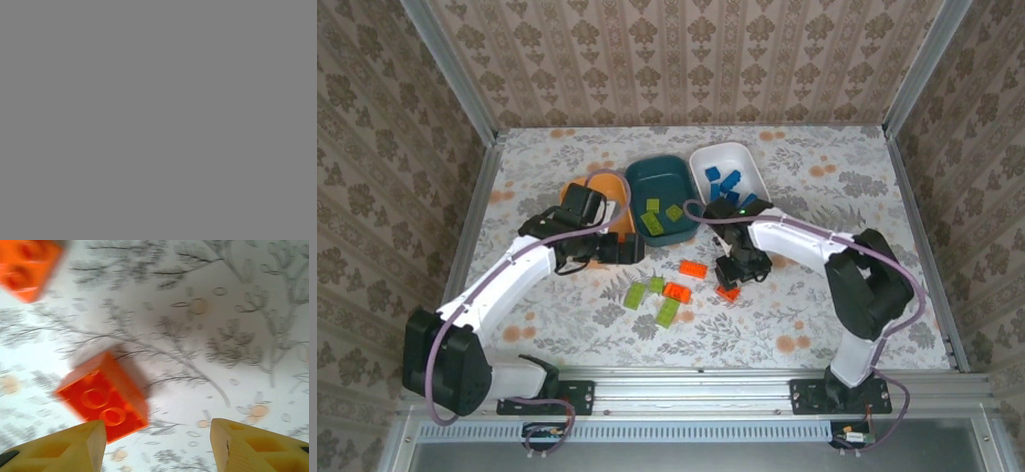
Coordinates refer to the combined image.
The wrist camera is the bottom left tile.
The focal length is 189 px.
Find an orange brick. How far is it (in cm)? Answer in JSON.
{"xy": [104, 396], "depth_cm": 10.5}
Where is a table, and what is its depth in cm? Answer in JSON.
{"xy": [217, 312], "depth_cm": 10.7}
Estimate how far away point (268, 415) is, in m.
0.142
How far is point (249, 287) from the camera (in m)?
0.101
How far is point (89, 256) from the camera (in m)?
0.092
